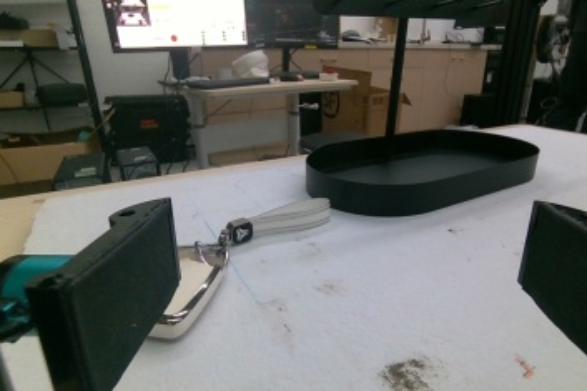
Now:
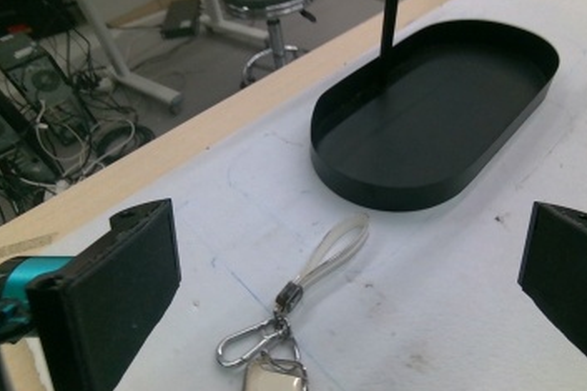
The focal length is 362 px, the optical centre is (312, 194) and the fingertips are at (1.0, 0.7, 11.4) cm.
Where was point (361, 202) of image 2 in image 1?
[332, 202]
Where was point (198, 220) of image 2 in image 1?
[199, 196]
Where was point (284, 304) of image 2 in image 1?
[231, 228]
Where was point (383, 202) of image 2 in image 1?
[350, 204]
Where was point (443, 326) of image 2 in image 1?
[364, 275]
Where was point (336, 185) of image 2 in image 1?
[316, 189]
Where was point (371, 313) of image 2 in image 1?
[303, 258]
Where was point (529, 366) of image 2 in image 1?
[435, 310]
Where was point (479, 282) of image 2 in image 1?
[413, 257]
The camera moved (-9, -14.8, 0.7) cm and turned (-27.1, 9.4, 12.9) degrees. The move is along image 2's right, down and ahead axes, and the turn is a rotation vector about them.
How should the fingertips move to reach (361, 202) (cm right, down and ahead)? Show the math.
Match in image 1: (332, 202)
Lens distortion: small
Corrected for the turn = (332, 202) rotated by (27.1, -9.4, -12.9) degrees = (251, 21)
Disparity in y = 21 - 202 = -181 px
Pixels from centre = 21 - 194 = -173 px
Depth = (focal length * move down - pixels from centre * move ahead) / disparity = (362 * (-14.8) - (-173) * 0.7) / (-181) = (-5357.6 - (-121.1)) / (-181) = -5236.5 / (-181) = 28.9 cm
Right of the camera = (x - centre x) * depth / focal length = (361 - 312) * 28.9 / 362 = 3.9 cm
Down from the camera = (y - centre y) * depth / focal length = (202 - 194) * 28.9 / 362 = 0.6 cm
Offset = (right, down, depth) - fingertips = (3.9, 0.6, 28.9) - (1.0, 0.7, 11.4) = (2.9, -0.1, 17.5) cm
Is that point where the fingertips would close? no
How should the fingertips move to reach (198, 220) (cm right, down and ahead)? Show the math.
Match in image 1: (199, 196)
Lens distortion: small
Corrected for the turn = (199, 196) rotated by (27.1, -9.4, -12.9) degrees = (95, 45)
Disparity in y = 45 - 220 = -175 px
Pixels from centre = 45 - 194 = -149 px
Depth = (focal length * move down - pixels from centre * move ahead) / disparity = (362 * (-14.8) - (-149) * 0.7) / (-175) = (-5357.6 - (-104.3)) / (-175) = -5253.3 / (-175) = 30.0 cm
Right of the camera = (x - centre x) * depth / focal length = (198 - 312) * 30.0 / 362 = -9.4 cm
Down from the camera = (y - centre y) * depth / focal length = (220 - 194) * 30.0 / 362 = 2.2 cm
Offset = (right, down, depth) - fingertips = (-9.4, 2.2, 30.0) - (1.0, 0.7, 11.4) = (-10.4, 1.5, 18.6) cm
Is that point where the fingertips would close? no
